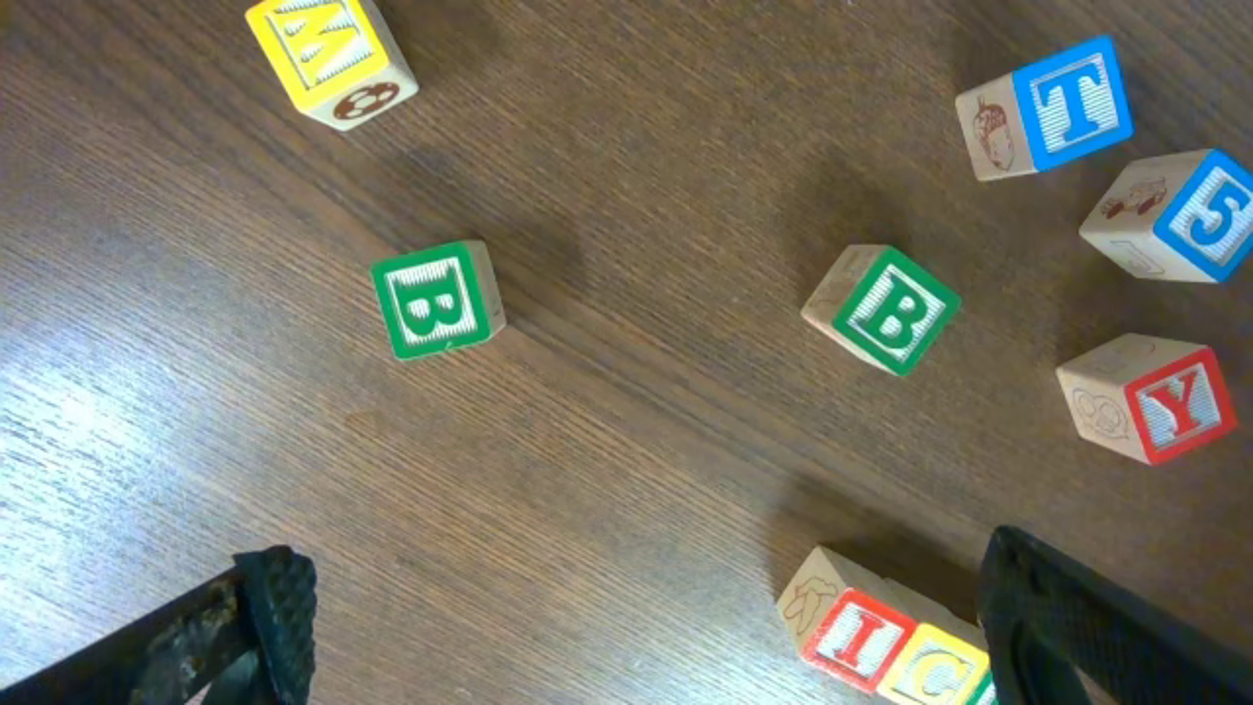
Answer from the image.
width of the block at 1042,116 ... 3 centimetres
viewer distance to the block at 1042,116 ... 18 centimetres
